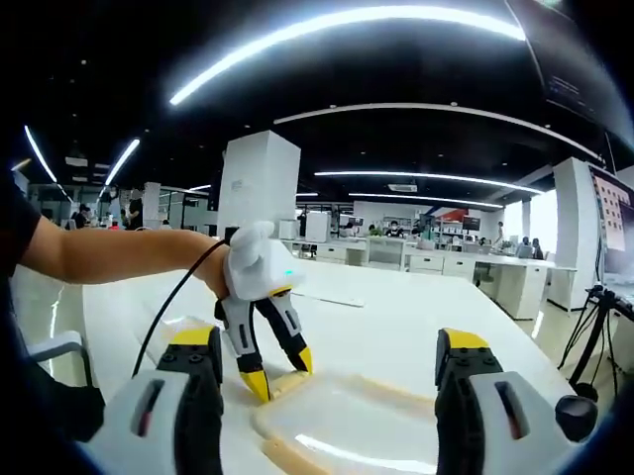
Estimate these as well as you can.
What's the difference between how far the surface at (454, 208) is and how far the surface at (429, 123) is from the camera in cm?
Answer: The surface at (454, 208) sits 238cm further back.
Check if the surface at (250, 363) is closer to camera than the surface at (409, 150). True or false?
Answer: true
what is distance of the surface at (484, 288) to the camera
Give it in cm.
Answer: It's roughly 267cm from the lens.
